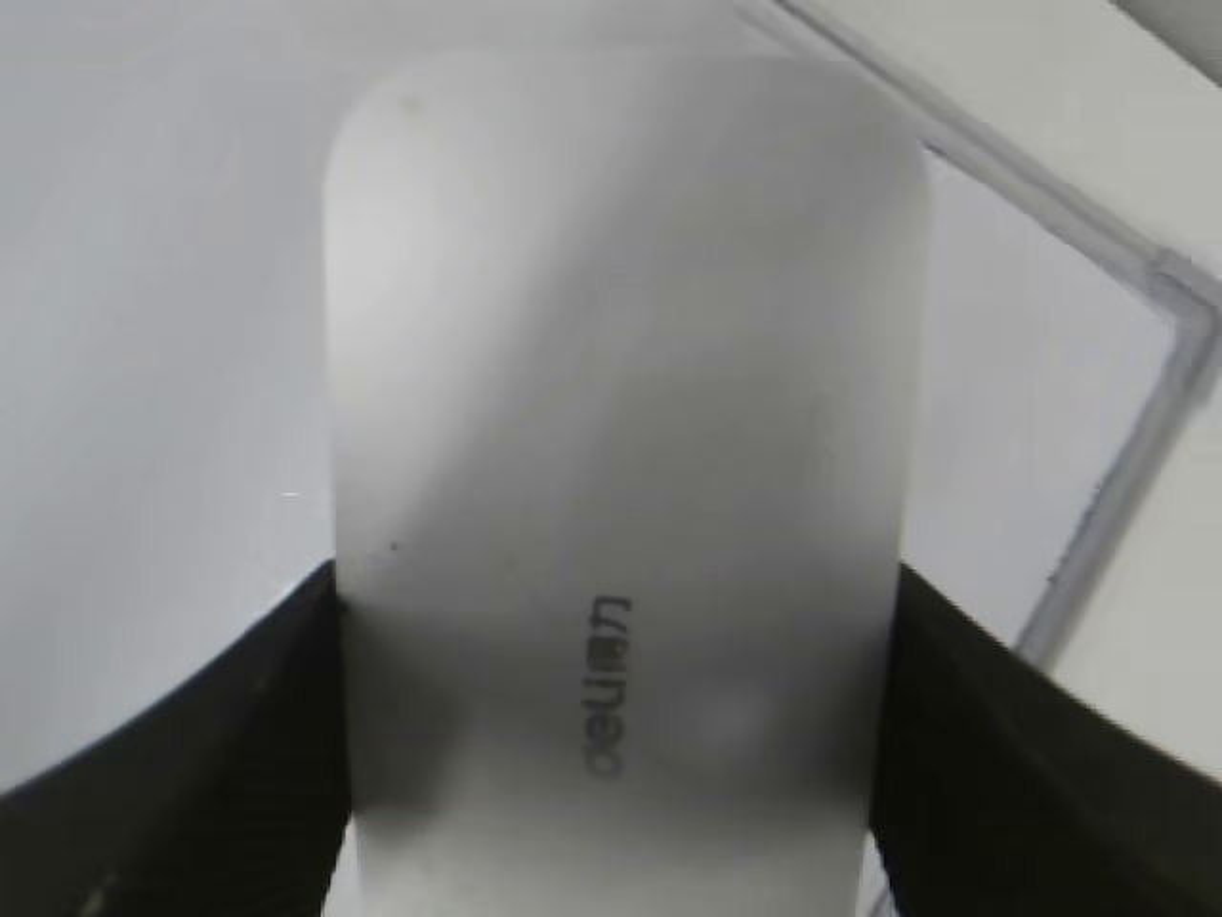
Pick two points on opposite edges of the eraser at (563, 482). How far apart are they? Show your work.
True size ≈ 6.1 cm
Endpoints: (335, 482), (904, 482)
Size in pixels = 904 - 335 = 569 px
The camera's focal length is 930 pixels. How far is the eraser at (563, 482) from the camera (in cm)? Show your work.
Distance from the camera = focal length · true size / size in pixels = 930 · 6.1 / 569 = 10.0 cm
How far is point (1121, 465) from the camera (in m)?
0.382
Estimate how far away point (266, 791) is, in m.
0.084
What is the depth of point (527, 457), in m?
0.099
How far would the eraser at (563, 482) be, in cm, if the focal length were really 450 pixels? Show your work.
Distance from the camera = focal length · true size / size in pixels = 450 · 6.1 / 569 = 4.8 cm
